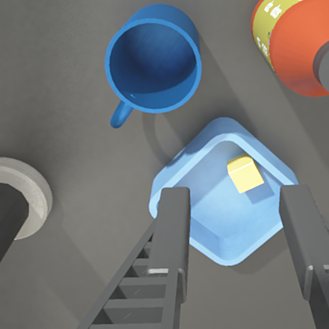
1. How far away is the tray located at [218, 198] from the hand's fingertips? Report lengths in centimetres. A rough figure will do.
about 33 cm
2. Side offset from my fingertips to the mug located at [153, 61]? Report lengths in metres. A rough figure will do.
left by 0.05 m
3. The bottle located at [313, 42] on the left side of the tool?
no
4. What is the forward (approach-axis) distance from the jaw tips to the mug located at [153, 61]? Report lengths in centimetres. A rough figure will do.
about 28 cm
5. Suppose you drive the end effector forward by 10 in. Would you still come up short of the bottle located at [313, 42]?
no
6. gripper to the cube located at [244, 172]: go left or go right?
right
